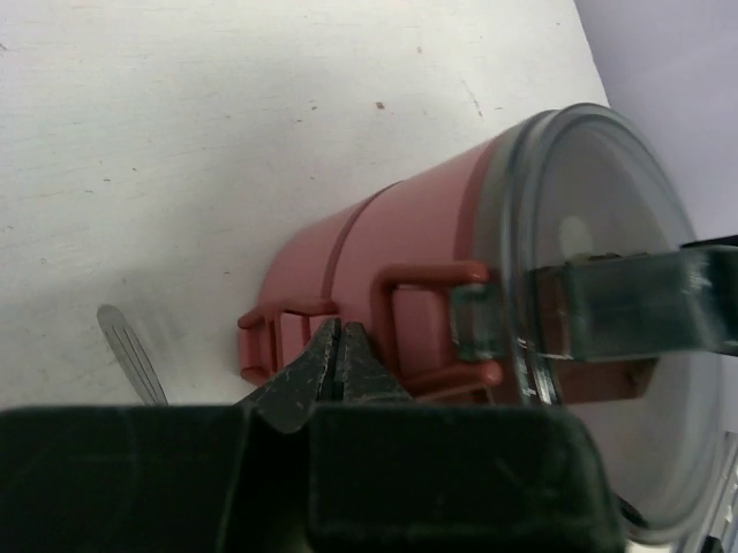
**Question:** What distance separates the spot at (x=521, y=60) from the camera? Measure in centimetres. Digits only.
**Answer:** 43.4

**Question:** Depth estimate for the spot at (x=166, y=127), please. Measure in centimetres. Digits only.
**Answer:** 21.5

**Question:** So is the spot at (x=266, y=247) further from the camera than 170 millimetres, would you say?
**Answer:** Yep

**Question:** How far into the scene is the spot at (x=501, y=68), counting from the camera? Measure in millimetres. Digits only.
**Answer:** 407

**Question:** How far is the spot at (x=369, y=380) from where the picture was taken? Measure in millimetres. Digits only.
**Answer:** 93

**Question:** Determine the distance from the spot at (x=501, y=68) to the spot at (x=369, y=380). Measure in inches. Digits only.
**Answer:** 15.8

